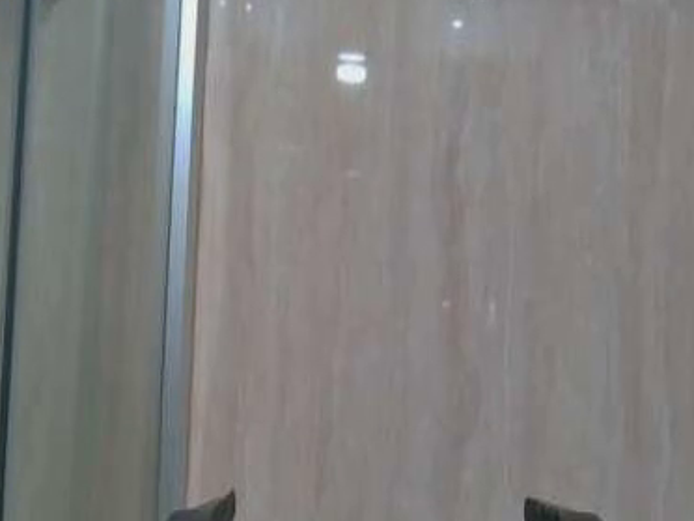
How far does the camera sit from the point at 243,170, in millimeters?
around 868 mm
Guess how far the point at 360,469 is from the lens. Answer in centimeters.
around 82.0 cm
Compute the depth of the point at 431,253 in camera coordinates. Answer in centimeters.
around 85.8 cm
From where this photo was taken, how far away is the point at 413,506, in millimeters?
around 813 mm
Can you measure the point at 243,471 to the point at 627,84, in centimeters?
around 68.7 cm
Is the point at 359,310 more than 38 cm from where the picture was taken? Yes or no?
yes
